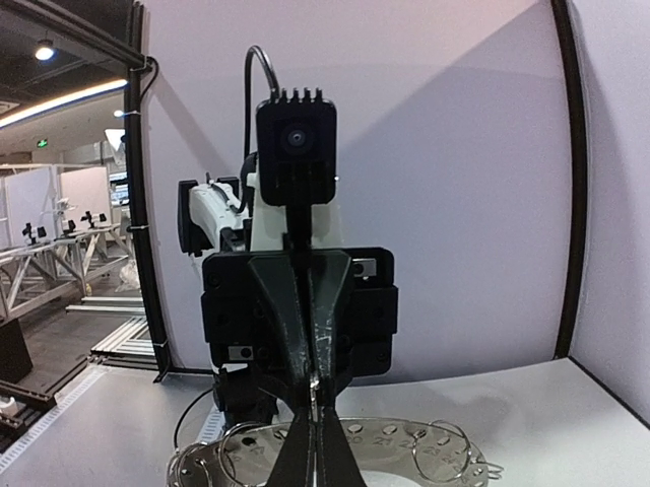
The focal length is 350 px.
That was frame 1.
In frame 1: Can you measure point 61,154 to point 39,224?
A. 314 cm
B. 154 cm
B
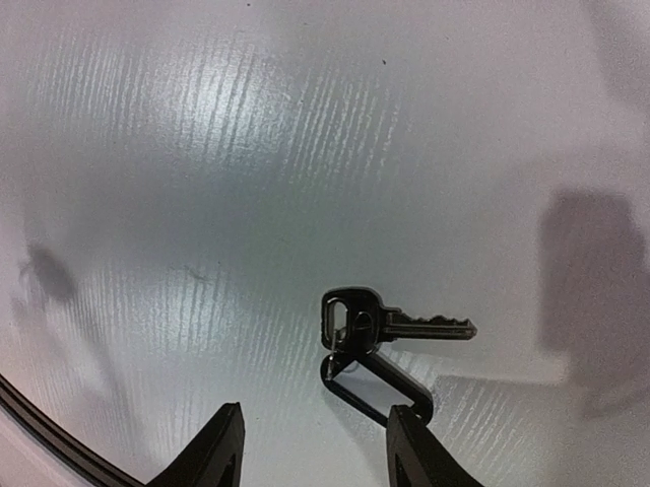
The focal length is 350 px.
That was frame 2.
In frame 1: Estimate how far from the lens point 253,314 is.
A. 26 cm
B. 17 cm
B
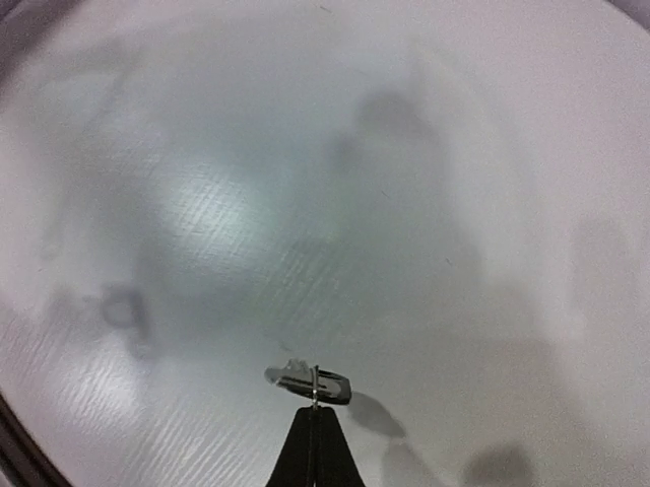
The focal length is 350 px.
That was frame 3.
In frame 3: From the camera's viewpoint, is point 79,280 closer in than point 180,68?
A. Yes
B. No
A
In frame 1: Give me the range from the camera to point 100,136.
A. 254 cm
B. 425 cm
B
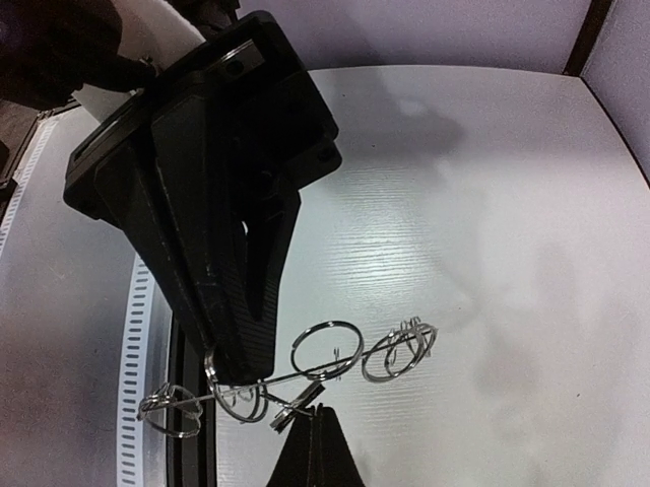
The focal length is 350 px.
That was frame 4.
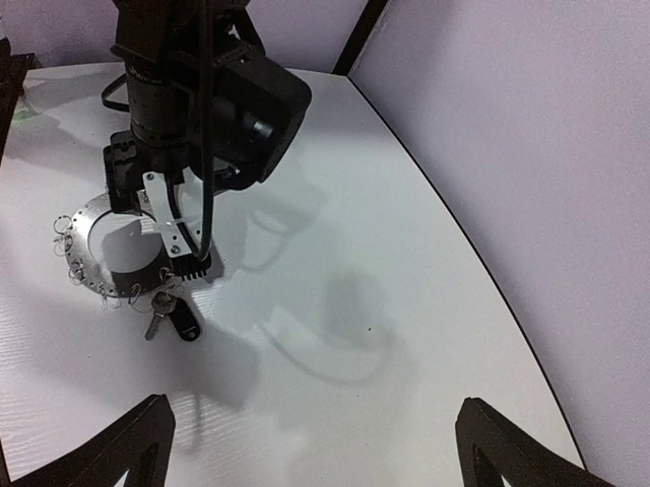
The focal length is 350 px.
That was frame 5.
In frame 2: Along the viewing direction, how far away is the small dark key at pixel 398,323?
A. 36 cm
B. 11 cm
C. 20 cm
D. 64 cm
B
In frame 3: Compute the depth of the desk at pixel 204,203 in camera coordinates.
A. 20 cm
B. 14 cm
A
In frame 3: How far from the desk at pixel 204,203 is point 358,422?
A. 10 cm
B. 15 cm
B
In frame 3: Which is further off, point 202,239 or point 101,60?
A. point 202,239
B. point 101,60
B
